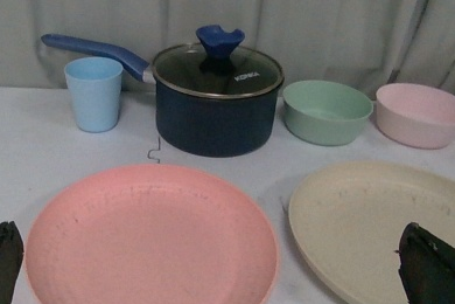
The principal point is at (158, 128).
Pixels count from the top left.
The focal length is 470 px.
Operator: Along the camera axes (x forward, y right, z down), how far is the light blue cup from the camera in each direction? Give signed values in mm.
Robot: (641, -90, -70)
